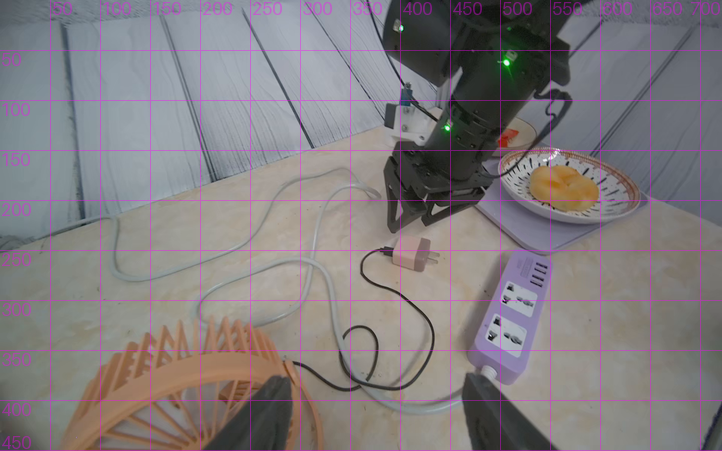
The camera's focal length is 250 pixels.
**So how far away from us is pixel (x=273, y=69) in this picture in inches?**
approximately 21.7 inches

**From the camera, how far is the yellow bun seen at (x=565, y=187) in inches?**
approximately 15.0 inches

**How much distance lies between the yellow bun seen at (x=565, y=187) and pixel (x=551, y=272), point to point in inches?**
approximately 6.2 inches

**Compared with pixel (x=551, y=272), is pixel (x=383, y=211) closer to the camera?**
nope

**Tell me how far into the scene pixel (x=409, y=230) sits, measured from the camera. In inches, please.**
approximately 15.1 inches

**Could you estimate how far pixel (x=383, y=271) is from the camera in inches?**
approximately 13.2 inches

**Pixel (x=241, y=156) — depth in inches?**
approximately 21.0 inches

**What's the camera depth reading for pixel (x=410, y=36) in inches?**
approximately 7.6 inches

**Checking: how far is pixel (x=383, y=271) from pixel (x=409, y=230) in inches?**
approximately 3.2 inches

